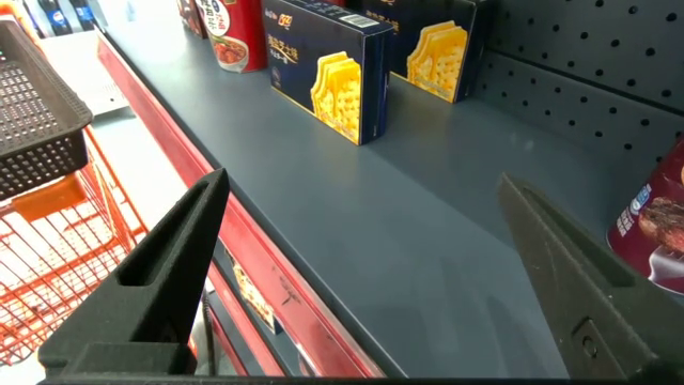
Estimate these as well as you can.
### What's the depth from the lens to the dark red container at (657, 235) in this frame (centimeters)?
Roughly 23.4 cm

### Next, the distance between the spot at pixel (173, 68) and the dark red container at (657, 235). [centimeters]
Roughly 53.3 cm

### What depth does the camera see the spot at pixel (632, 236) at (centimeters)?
Roughly 24.7 cm

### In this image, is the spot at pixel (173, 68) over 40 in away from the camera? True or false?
False

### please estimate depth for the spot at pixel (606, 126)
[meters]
Roughly 0.326 m

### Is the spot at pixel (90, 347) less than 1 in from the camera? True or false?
False

